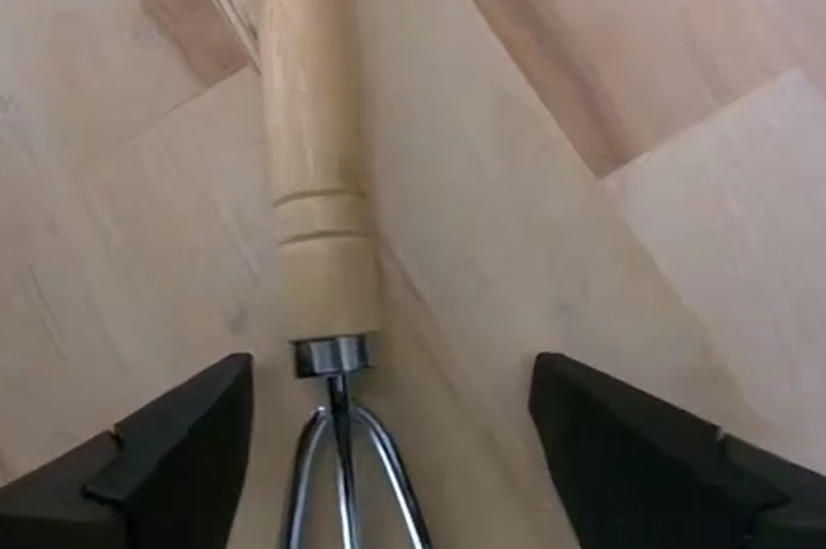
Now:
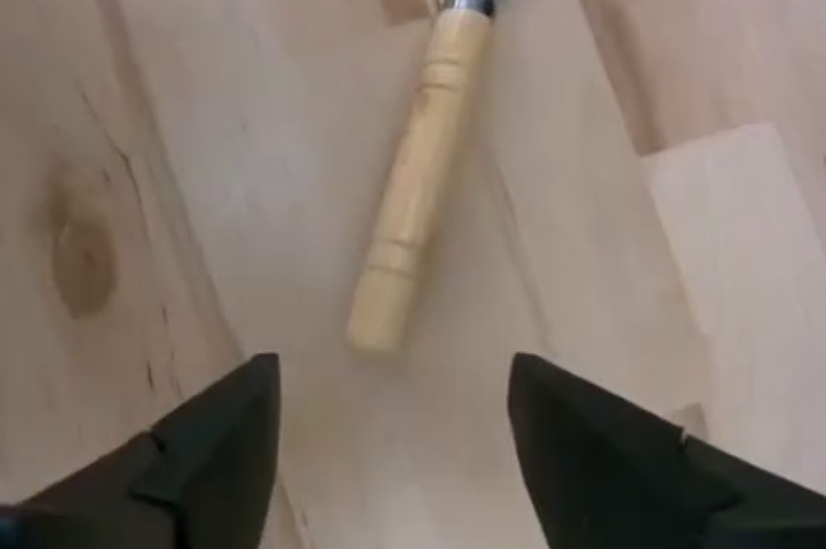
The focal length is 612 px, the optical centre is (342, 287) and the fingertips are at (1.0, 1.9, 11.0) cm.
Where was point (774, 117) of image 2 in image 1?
[802, 63]
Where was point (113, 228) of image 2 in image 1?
out of view
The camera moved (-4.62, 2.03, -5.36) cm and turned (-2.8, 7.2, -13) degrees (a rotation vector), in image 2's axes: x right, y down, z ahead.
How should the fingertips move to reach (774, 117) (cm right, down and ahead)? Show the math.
Same point in image 1: (802, 63)
Lens distortion: small
Corrected for the turn = (802, 63) rotated by (2.8, -7.2, 13) degrees = (735, 143)
Parallax in x = 735 - 774 = -39 px
Pixels from centre = 735 - 342 = 393 px
Depth = (focal length * move right - pixels from centre * move ahead) / parallax = (612 * (-4.62) - 393 * (-5.36)) / (-39) = (-2827.44 - (-2106.48)) / (-39) = -720.96 / (-39) = 18.5 cm
Right of the camera ≈ 13.2 cm
Down from the camera ≈ -5.2 cm
Offset = (right, down, depth) - fingertips = (13.2, -5.2, 18.5) - (1.0, 1.9, 11.0) = (12.2, -7.1, 7.5) cm
Between the fingers? no
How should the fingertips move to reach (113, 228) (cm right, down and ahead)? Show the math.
Same point in image 1: out of view, so can't triangulate
Depth ≈ 16.0 cm
Right of the camera = (x - centre x) * depth / focal length = (113 - 342) * 16.0 / 612 = -6.0 cm
Down from the camera = (y - centre y) * depth / focal length = (228 - 287) * 16.0 / 612 = -1.5 cm
Offset = (right, down, depth) - fingertips = (-6.0, -1.5, 16.0) - (1.0, 1.9, 11.0) = (-7.0, -3.4, 5.0) cm
Between the fingers? no
